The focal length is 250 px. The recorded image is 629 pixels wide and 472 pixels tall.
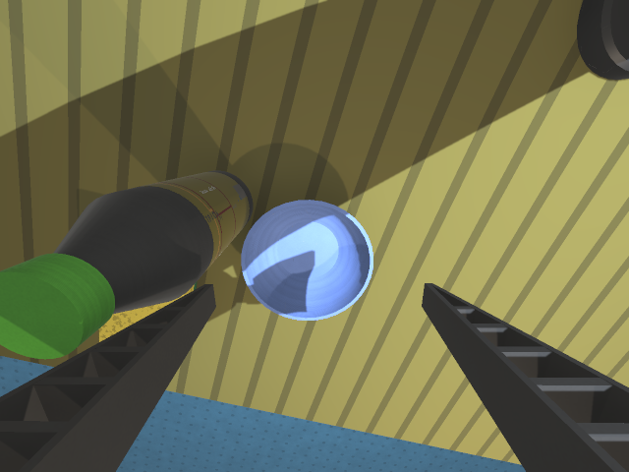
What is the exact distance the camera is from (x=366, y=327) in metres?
0.276

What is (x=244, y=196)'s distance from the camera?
20.7 centimetres

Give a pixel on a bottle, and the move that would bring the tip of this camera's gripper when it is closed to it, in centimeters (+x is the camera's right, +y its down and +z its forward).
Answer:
(121, 261), offset (-7.2, -1.9, -2.7)

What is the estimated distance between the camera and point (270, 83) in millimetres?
199

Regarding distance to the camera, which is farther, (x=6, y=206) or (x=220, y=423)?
(x=220, y=423)

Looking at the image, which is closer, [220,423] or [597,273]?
[597,273]

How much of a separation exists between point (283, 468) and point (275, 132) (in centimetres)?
169.4

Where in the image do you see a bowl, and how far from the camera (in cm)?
[307,260], 24.4 cm

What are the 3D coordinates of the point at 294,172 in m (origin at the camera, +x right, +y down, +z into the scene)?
(-0.018, -0.056, 0.222)

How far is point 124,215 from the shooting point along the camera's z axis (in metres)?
0.101

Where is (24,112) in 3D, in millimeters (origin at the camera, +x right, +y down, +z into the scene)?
(-234, -99, 204)

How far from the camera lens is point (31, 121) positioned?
206 millimetres

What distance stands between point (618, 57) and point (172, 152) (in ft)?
1.128

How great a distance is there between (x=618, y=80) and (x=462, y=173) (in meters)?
0.133

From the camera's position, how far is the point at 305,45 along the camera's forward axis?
19.1 centimetres

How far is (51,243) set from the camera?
0.788 ft

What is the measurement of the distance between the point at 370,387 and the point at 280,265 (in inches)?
7.60

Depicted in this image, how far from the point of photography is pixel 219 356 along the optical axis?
28.6 centimetres

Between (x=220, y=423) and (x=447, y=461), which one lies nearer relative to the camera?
(x=220, y=423)
